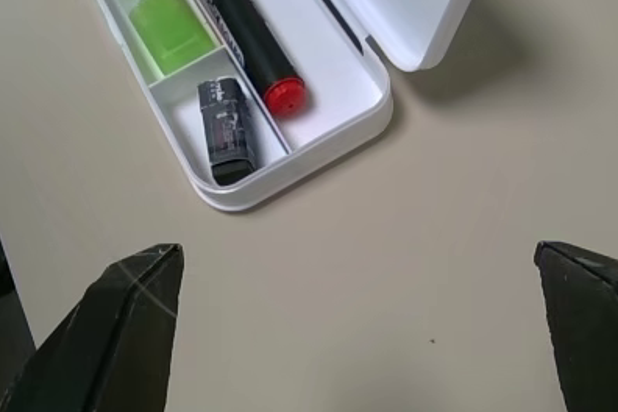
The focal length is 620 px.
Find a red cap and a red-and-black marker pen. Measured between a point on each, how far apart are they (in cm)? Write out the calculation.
Red cap: at (284, 99), depth ≈ 24.3 cm
Red-and-black marker pen: at (250, 39), depth ≈ 25.1 cm
Difference in the image plane ≈ 3.0 cm
Depth difference = 25.1 - 24.3 = 0.8 cm
Straight-line distance = sqrt(difference in the image plane^2 + depth difference^2) = sqrt(3.0^2 + 0.8^2) = 3.1 cm
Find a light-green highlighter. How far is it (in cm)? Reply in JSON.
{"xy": [167, 24], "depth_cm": 26.4}
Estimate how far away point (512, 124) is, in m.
0.240
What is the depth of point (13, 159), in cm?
27.1
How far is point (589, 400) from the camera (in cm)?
10.0
